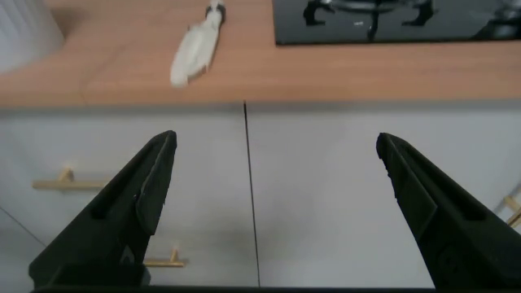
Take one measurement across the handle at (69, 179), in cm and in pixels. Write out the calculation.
Physical span ≈ 2.7 cm
Edge pixels: (69, 168), (69, 189)
Span in pixels = 189 − 168 = 21 px
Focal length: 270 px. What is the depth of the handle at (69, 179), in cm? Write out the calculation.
Distance = focal length × physical span / span in pixels = 270 × 2.7 / 21 = 34.7 cm
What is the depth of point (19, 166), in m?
0.324
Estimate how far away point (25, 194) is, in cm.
37.0
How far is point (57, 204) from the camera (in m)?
0.387
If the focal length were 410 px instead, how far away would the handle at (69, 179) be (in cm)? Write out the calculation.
Distance = focal length × physical span / span in pixels = 410 × 2.7 / 21 = 52.7 cm
